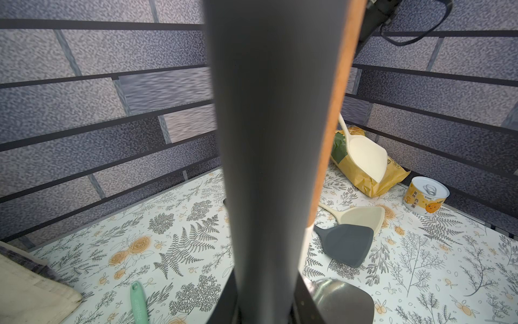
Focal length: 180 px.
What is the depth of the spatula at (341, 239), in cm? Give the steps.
Actual size: about 7.6 cm
Edge pixels: (339, 261), (344, 224)
Size in pixels = sqrt((344 - 339)^2 + (261 - 224)^2) = 37 px
Depth = focal length * actual size / size in pixels = 180 * 7.6 / 37 = 37.0 cm
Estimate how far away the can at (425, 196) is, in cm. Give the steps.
Actual size: about 9.1 cm
Edge pixels: (417, 213), (434, 179)
Size in pixels = sqrt((434 - 417)^2 + (213 - 179)^2) = 38 px
Depth = focal length * actual size / size in pixels = 180 * 9.1 / 38 = 43.1 cm
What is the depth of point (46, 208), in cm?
40.7
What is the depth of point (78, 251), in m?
0.387
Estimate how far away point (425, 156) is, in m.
0.550
